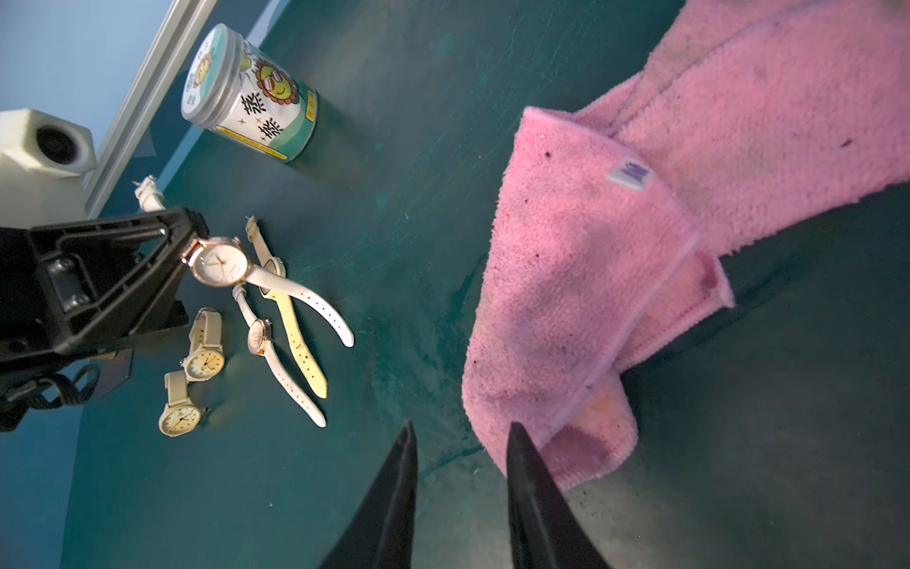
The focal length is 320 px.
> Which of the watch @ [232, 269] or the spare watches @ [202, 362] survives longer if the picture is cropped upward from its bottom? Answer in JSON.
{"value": "the watch"}
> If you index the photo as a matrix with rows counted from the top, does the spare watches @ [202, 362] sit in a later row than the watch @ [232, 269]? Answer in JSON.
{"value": "yes"}
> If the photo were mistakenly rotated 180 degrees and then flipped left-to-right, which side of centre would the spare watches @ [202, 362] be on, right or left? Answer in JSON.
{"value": "left"}
